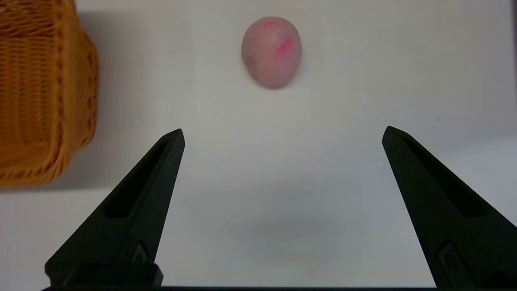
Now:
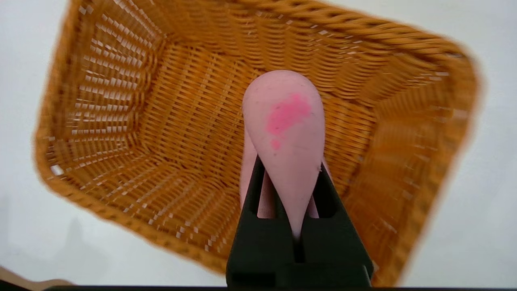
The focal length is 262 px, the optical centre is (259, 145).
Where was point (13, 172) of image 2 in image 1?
out of view
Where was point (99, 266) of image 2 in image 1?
out of view
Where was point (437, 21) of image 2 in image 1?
out of view
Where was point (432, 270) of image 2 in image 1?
[212, 152]
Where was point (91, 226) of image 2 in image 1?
out of view
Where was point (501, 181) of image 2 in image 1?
[228, 68]
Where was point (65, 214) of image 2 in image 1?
out of view
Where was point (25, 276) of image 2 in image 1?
out of view
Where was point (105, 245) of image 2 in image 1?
out of view
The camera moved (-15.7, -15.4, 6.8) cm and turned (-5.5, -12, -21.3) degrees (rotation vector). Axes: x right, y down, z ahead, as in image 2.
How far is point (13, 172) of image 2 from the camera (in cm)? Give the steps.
Match in image 1: out of view, so can't triangulate
Depth: about 38.7 cm
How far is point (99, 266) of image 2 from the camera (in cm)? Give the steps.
Match in image 1: out of view, so can't triangulate
Depth: about 35.1 cm
